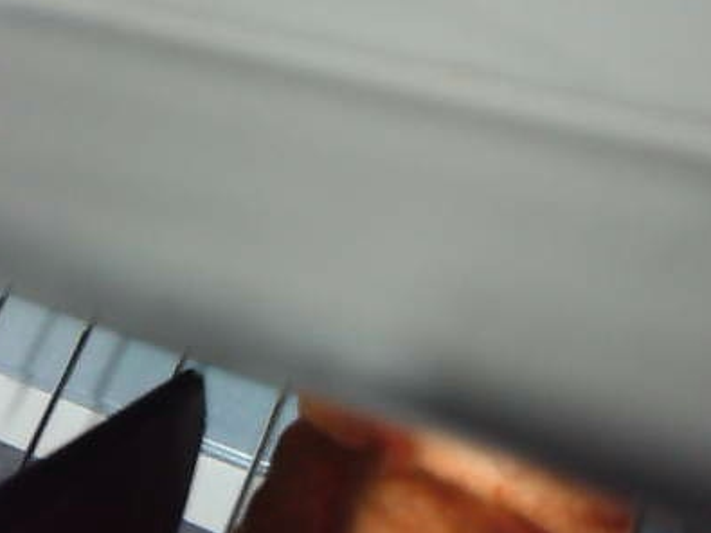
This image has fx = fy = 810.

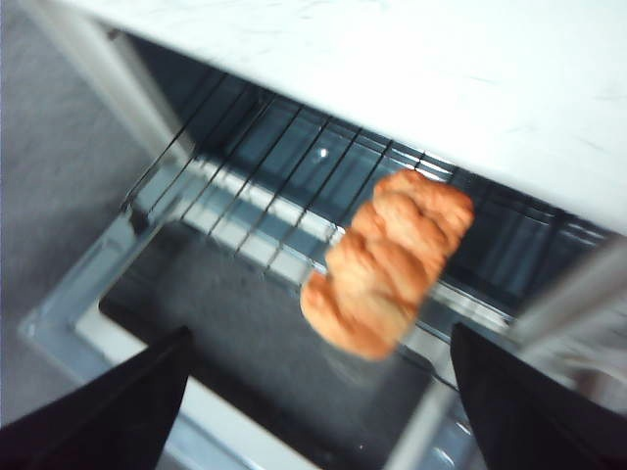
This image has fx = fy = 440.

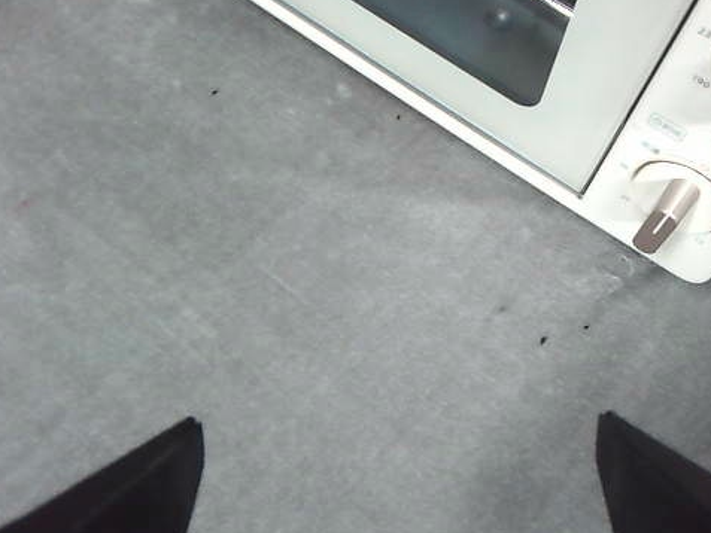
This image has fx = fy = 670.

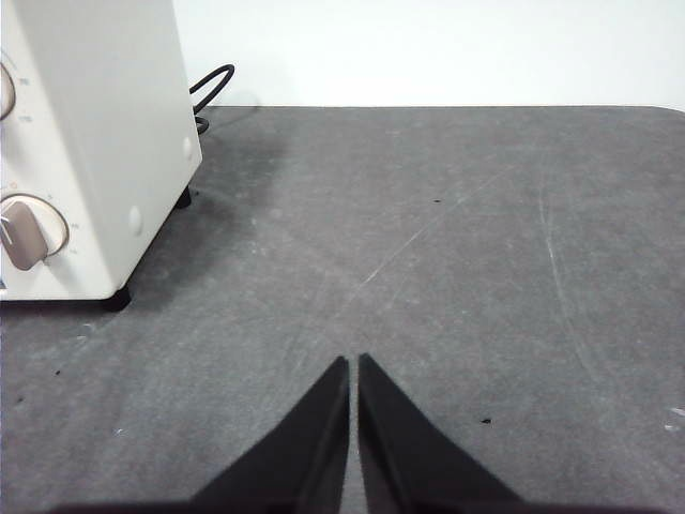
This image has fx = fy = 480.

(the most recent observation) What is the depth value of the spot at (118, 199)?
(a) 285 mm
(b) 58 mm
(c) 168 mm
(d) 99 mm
a
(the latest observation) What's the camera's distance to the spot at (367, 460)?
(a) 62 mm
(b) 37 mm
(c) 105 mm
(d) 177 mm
c
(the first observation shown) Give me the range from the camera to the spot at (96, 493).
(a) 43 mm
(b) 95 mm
b
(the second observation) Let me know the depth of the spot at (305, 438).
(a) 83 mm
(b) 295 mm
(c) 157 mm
b
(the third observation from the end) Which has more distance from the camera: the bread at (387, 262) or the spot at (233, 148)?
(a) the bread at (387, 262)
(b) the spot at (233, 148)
b
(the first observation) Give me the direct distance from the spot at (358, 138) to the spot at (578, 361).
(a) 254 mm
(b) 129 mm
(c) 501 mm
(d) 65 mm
d
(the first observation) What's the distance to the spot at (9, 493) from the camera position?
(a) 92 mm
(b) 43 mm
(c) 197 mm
a
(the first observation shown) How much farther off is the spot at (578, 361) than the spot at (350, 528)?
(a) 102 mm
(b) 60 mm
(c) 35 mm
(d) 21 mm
c
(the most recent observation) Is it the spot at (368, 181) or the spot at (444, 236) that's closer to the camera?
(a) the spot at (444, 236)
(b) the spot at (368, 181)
a
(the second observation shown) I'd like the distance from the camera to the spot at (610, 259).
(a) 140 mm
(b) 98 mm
a
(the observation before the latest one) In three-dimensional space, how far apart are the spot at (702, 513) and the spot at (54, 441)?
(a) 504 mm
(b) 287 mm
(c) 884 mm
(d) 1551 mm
b
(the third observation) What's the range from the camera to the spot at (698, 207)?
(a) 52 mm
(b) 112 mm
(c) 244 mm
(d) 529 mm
c
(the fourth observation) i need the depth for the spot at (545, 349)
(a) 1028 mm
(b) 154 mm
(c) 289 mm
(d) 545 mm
c
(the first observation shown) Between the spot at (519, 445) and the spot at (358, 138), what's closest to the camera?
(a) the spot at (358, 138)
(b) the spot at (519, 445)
b
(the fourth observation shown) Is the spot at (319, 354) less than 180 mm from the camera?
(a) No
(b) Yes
a
